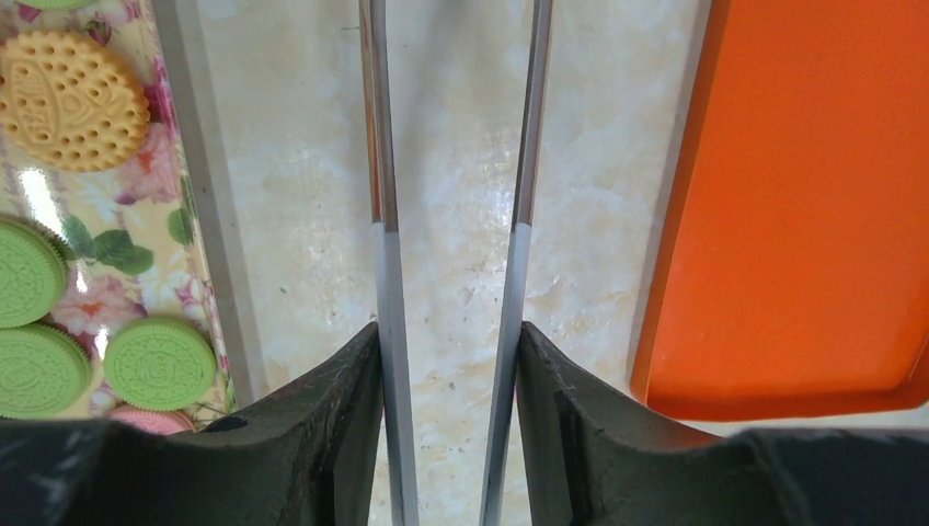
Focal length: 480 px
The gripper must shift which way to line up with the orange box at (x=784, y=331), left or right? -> Right
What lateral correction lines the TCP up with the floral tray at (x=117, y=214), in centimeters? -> 13.9 cm to the left
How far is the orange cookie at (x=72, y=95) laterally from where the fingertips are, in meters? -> 0.136 m to the left
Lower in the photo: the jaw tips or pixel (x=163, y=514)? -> Pixel (x=163, y=514)
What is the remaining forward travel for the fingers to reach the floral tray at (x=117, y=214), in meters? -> 0.061 m
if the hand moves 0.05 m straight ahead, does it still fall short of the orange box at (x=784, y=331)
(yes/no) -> Yes
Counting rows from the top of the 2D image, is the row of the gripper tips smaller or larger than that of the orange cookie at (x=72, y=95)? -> Larger
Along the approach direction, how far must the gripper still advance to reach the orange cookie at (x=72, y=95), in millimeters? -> 74 mm
